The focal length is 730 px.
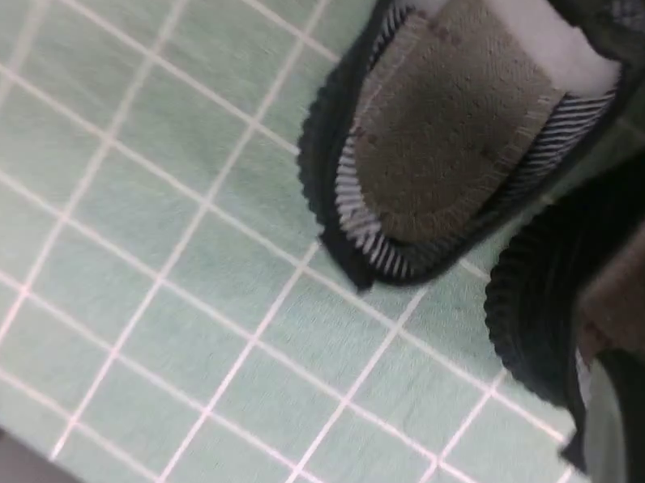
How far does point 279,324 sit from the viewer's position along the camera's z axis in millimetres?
308

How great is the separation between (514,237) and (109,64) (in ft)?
0.575

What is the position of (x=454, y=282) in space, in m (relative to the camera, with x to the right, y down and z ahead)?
(0.053, 0.017, 0.293)

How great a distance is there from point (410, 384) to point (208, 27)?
0.167 meters

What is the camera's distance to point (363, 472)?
31.2 cm

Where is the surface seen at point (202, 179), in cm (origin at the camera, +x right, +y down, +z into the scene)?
(-4.9, -2.6, 30.3)

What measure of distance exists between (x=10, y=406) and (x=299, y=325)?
13.6cm

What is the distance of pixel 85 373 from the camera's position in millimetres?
325

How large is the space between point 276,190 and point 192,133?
0.136ft

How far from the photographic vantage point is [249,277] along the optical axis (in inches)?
12.06

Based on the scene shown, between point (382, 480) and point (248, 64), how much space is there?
0.181 m

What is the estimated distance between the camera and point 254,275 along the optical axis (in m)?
0.306

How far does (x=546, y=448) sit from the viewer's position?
29.8cm

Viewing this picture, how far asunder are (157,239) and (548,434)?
0.179m

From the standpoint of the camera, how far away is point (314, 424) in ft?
1.024

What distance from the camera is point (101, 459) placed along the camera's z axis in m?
0.330

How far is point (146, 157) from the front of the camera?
305 mm

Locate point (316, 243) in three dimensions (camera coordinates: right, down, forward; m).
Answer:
(-0.002, 0.001, 0.299)
